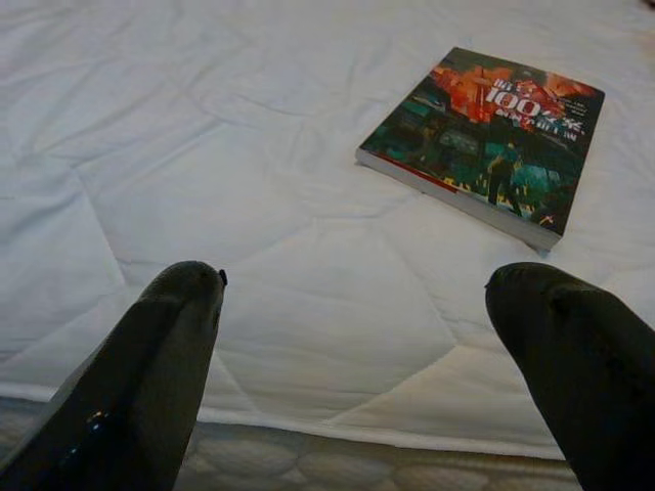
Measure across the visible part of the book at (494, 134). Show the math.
Actual size ≈ 14.1 cm
Endpoints: (409, 93), (580, 176)
Size in pixels = sqrt((580 - 409)^2 + (176 - 93)^2) = 190 px
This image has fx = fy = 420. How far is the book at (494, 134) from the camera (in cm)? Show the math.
Distance from the camera = focal length * actual size / size in pixels = 420 * 14.1 / 190 = 31.2 cm
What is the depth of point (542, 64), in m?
0.418
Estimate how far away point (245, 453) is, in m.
0.274
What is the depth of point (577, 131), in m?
0.322
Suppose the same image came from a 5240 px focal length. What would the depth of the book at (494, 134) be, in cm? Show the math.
Distance from the camera = focal length * actual size / size in pixels = 5240 * 14.1 / 190 = 388.9 cm
